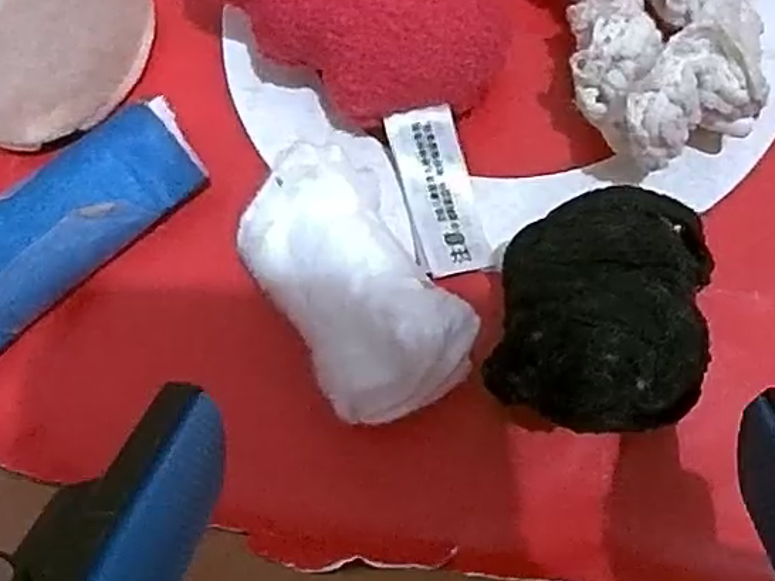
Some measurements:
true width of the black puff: 1.4 inches.
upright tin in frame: NO.
